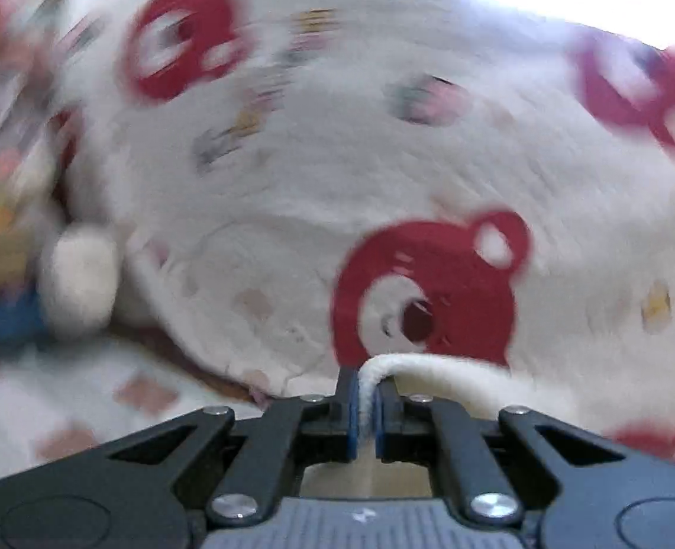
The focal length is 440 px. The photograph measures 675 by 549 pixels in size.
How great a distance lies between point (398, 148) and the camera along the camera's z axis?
45.5 centimetres

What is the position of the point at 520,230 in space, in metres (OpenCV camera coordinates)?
(0.188, -0.047, 0.427)

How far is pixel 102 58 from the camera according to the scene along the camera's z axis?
534 millimetres

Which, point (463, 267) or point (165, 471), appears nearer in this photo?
point (165, 471)

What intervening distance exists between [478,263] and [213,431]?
40.0cm

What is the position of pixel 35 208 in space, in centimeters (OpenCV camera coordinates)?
(-35.5, -7.8, 42.7)

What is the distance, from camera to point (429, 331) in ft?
1.55

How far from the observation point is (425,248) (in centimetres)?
45.9

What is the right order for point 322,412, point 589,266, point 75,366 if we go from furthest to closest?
point 75,366, point 589,266, point 322,412

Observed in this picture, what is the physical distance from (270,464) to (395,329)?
1.373 ft

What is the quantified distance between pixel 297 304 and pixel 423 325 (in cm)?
14.6

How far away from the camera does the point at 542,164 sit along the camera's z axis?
41.6 centimetres

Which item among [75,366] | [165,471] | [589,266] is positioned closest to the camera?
[165,471]

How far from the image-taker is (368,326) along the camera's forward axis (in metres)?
0.49

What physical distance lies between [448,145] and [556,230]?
144mm

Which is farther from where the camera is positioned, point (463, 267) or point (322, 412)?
point (463, 267)

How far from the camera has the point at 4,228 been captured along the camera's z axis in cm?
36.9

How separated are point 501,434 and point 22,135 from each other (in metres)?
0.56

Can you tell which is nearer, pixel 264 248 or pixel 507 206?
pixel 507 206

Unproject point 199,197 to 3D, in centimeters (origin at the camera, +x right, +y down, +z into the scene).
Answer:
(-17.1, -9.5, 52.5)

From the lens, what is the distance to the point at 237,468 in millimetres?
72

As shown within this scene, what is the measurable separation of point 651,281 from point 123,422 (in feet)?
1.94

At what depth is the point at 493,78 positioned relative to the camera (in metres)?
0.43
